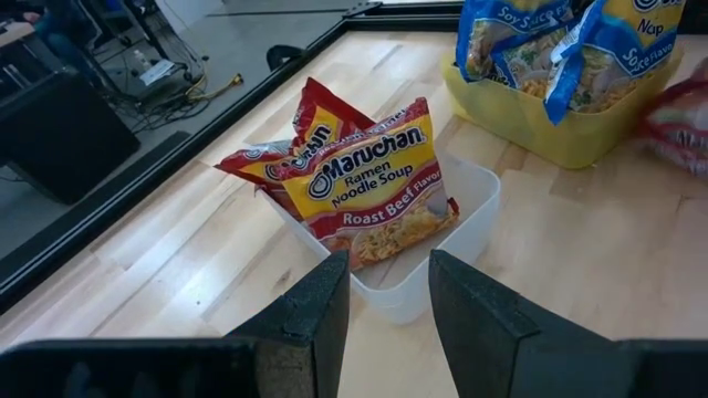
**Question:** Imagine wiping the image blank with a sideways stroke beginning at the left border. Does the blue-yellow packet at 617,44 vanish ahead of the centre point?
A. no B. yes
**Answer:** A.

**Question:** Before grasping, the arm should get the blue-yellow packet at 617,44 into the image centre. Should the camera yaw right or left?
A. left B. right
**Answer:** B.

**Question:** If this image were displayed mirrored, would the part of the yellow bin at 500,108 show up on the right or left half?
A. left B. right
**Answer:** A.

